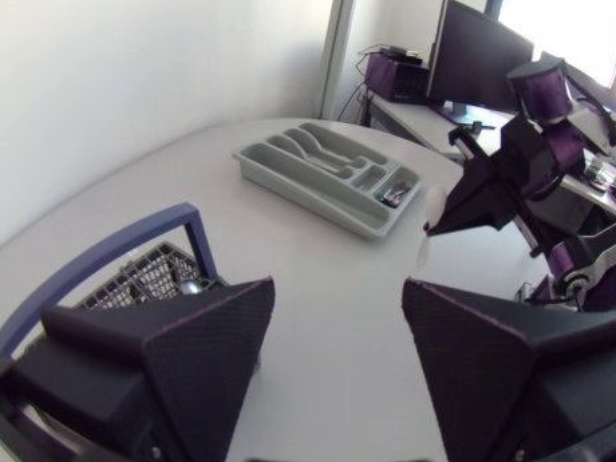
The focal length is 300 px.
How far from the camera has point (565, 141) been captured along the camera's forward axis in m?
0.210

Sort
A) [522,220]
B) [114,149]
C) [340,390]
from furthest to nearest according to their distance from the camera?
[114,149]
[340,390]
[522,220]

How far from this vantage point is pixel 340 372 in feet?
1.135

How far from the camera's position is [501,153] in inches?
9.31

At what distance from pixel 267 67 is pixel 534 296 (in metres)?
1.032

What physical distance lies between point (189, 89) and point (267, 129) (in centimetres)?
26.4

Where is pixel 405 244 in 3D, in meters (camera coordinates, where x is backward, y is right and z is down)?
(-0.541, 0.179, 0.026)

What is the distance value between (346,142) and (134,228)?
645 mm

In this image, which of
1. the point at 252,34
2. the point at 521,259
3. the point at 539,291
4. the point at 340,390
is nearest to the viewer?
the point at 340,390

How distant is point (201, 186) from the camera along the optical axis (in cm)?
60.7

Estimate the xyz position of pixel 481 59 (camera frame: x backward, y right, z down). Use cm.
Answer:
(-102.8, 75.8, -75.7)

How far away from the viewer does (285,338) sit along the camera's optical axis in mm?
378

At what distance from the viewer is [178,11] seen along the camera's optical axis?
1.802 feet

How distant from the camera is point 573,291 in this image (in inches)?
12.06

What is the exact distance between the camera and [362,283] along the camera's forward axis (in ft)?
1.516

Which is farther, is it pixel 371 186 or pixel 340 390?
pixel 371 186

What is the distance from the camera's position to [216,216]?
1.786ft

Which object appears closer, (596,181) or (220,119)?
(220,119)

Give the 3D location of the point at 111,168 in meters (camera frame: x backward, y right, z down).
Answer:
(-0.620, -0.484, -0.142)

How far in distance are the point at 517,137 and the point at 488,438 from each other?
0.773ft

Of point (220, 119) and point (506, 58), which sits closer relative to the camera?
point (220, 119)

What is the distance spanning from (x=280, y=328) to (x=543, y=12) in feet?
8.167

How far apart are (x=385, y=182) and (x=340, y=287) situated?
0.285 metres
